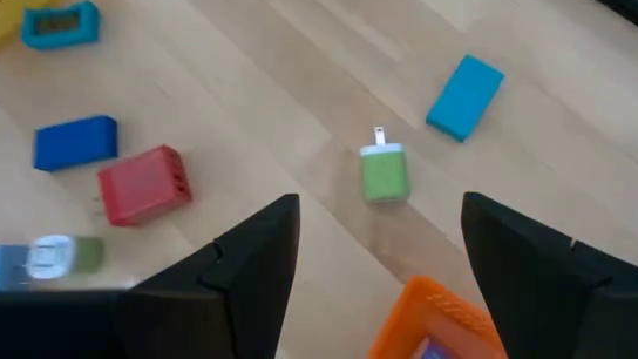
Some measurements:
Question: Rejecting the object shown higher in the frame, which of the green plug-in charger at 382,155 or the blue block at 463,100 would be chosen?
Answer: The green plug-in charger.

Question: Is the claim 'the blue block at 463,100 is not on the left side of the photo' correct?
Answer: Yes.

Question: Of the left or right border of the picture, which does the blue block at 463,100 sit nearer to?
Answer: Right.

